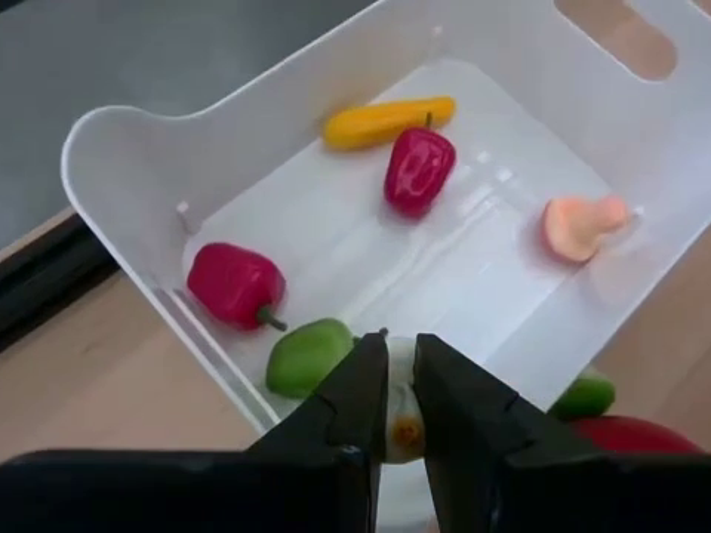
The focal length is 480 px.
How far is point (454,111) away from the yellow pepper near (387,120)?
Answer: Roughly 3.7 cm
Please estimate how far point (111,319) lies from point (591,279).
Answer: Roughly 19.8 cm
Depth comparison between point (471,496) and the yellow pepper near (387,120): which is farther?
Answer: The yellow pepper near (387,120)
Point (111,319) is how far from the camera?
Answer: Roughly 19.4 cm
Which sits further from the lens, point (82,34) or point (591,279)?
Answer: Point (82,34)
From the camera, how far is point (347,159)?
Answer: Roughly 22.1 cm
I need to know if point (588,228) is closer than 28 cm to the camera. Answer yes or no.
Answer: Yes
